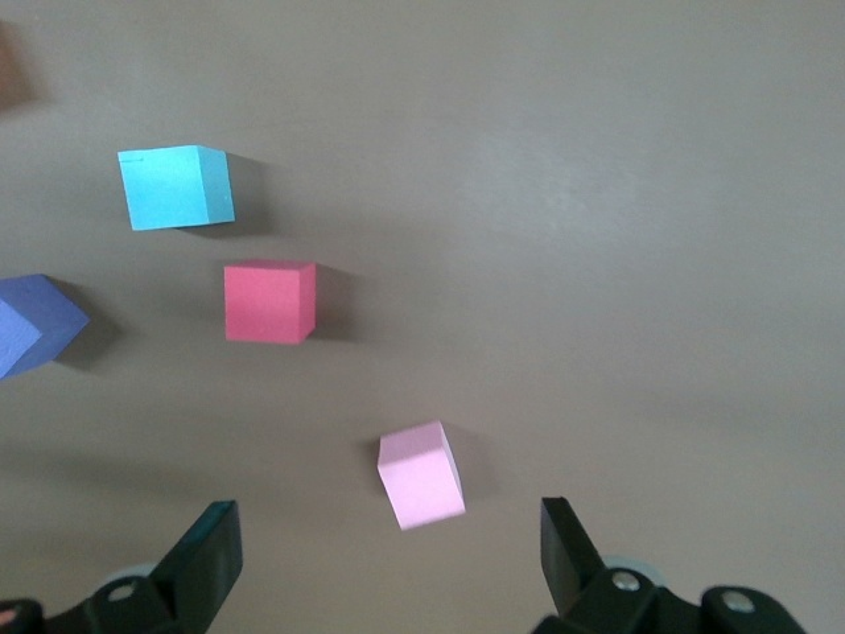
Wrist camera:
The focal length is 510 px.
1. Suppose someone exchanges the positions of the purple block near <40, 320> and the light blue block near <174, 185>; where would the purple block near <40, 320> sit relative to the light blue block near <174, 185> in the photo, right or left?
right
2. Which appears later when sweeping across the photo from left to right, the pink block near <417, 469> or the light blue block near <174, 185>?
the pink block
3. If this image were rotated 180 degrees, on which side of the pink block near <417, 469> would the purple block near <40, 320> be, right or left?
right
